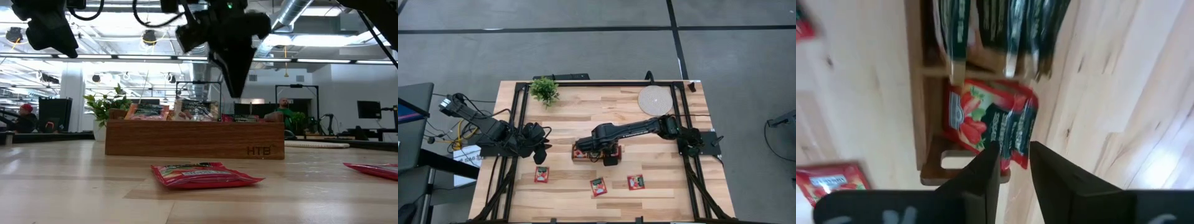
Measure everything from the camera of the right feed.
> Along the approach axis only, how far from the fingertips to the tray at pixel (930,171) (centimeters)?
3.1 cm.
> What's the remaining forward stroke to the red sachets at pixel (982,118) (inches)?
1.6 in.
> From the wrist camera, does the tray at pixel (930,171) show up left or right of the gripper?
Left.
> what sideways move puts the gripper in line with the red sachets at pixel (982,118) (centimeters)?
Left 2.1 cm.
